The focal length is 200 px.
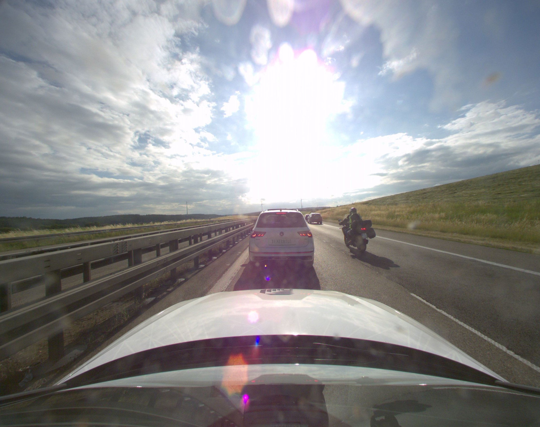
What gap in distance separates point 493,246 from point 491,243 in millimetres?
723

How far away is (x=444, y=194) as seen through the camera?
1823 inches

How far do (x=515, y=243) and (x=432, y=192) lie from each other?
57893 millimetres

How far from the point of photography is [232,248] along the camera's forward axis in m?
9.51

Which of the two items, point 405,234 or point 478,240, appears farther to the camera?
point 405,234

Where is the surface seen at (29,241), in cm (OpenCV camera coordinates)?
(-1598, 186, 1320)

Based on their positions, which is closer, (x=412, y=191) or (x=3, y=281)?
(x=3, y=281)

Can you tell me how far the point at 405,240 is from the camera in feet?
36.0

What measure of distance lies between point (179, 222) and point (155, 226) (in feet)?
36.2

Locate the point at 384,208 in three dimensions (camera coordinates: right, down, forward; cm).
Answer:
(2255, -70, 4122)

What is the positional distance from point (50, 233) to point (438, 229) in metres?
28.9

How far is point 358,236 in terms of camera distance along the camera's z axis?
23.9 feet

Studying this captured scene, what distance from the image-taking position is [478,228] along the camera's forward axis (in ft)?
42.7

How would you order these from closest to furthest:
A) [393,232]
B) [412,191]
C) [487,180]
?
[393,232] < [487,180] < [412,191]

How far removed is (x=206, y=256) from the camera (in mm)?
8202

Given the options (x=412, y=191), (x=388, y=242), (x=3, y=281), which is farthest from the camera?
(x=412, y=191)

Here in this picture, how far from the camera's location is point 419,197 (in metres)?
53.5

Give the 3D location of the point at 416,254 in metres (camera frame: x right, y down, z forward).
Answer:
(5.11, 1.48, 7.23)

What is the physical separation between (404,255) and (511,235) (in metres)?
9.16

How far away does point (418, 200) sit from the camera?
156 ft

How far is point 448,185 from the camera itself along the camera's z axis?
68360 mm

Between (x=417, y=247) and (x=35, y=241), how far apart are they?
2298cm

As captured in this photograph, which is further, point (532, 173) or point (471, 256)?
point (532, 173)
